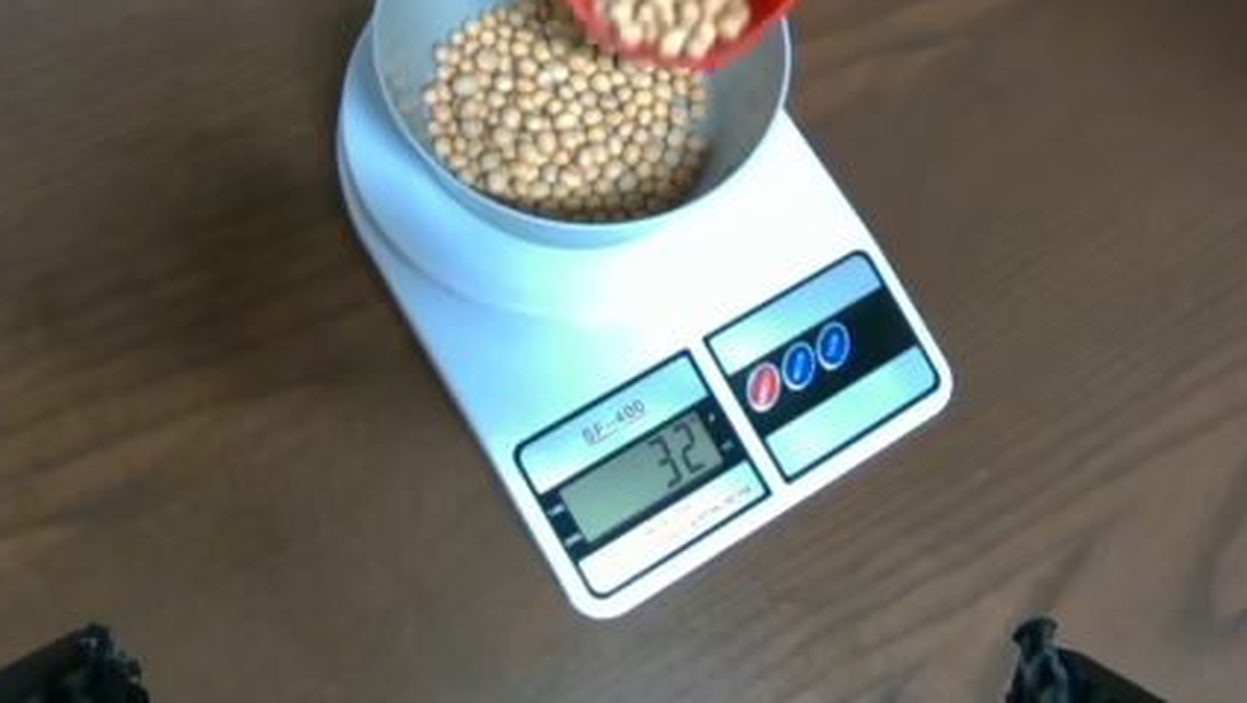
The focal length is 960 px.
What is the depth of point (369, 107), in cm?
30.5
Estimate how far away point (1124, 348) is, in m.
0.355
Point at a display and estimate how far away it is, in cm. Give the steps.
Pixel: (674, 454)
Opposite edges: (574, 514), (710, 437)
Span in the image = √((710 − 574)² + (514 − 437)²) = 156 px
True span ≈ 5.1 cm
Depth = focal length × true span ÷ span in the image = 960 × 5.1 ÷ 156 = 31.4 cm
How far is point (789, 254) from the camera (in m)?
0.327
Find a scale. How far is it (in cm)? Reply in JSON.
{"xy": [686, 366], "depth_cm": 31.5}
